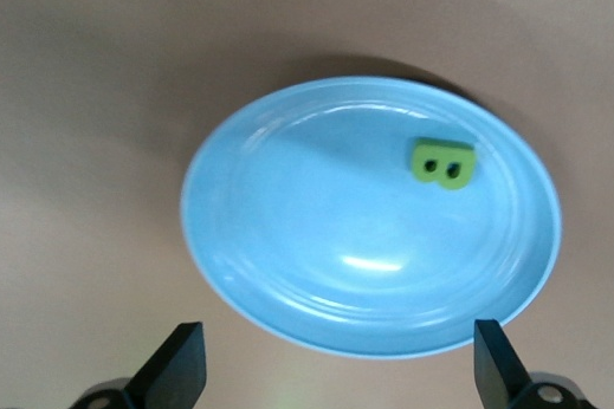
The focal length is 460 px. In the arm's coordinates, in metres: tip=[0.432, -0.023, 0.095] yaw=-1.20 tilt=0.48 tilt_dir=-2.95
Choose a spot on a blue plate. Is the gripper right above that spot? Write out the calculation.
Blue plate: pixel (351, 258)
Where the gripper would land: (362, 177)
Error right in the image ~ -0.008 m
Error up in the image ~ -0.061 m
Image right, in the arm's axes = (cos(yaw), sin(yaw)) = (cos(-1.20), sin(-1.20)) = (0.362, -0.932)
Image up, in the arm's axes = (-sin(yaw), cos(yaw)) = (0.932, 0.362)
Move = error right * image right + error up * image up = -0.008 * (0.362, -0.932) + (-0.061) * (0.932, 0.362) = (-0.060, -0.015) m
New position = tip + move = (0.432, -0.023) + (-0.060, -0.015) = (0.372, -0.038) m
Length of the move = sqrt((-0.060)**2 + (-0.015)**2) = 0.062 m
Lined up (within 0.02 m)? 0.062 >= 0.02, so no
